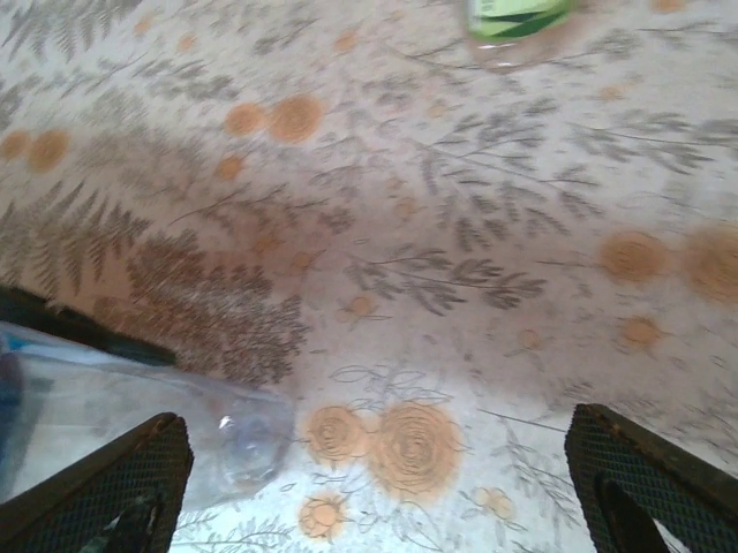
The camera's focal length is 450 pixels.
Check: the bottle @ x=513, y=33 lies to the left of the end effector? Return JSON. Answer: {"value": false}
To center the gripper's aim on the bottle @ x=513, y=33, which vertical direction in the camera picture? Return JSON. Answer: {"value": "up"}
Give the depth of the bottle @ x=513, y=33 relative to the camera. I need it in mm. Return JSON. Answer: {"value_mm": 239}
